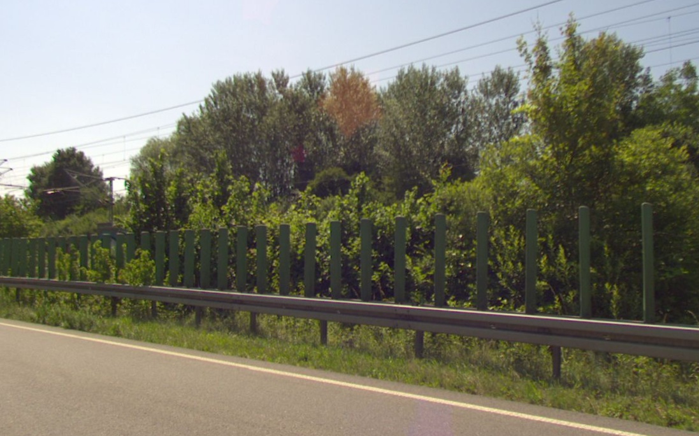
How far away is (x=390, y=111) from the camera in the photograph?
53631 mm

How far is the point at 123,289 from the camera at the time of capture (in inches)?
573

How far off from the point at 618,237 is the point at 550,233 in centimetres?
113

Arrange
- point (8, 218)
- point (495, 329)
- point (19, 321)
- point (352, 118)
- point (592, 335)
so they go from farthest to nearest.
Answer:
point (352, 118), point (8, 218), point (19, 321), point (495, 329), point (592, 335)

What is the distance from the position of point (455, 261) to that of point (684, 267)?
3.63 m

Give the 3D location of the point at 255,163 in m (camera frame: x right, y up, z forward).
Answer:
(-9.19, 5.15, 61.94)

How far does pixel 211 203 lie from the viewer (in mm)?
18045

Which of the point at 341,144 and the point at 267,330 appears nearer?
the point at 267,330

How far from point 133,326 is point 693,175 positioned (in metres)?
10.7

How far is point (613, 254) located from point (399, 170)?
3700 centimetres

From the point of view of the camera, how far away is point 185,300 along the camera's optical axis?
12667 mm

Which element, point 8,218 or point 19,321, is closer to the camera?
point 19,321

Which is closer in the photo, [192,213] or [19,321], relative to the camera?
[19,321]

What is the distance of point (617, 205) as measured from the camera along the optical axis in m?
11.7

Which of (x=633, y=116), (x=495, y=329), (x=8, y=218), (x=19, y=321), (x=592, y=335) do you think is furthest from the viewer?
(x=633, y=116)

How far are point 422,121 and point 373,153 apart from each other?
1142cm

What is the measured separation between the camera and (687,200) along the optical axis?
407 inches

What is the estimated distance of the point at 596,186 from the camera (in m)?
10.9

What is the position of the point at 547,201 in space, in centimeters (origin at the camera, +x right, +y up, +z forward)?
(334, 26, 1096)

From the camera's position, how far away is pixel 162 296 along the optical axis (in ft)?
44.1

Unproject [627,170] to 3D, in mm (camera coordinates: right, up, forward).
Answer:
(4350, 719, 10260)

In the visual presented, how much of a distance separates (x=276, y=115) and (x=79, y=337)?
152 ft

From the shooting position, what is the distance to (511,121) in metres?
52.7
